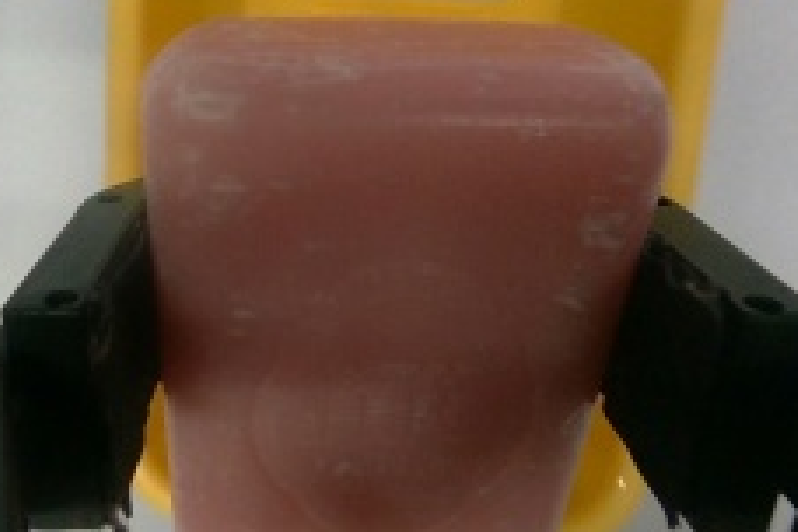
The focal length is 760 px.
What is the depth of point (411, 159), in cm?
6.6
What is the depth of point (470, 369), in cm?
7.2
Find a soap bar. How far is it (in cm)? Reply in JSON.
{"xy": [404, 309], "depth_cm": 7.0}
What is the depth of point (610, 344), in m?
0.076
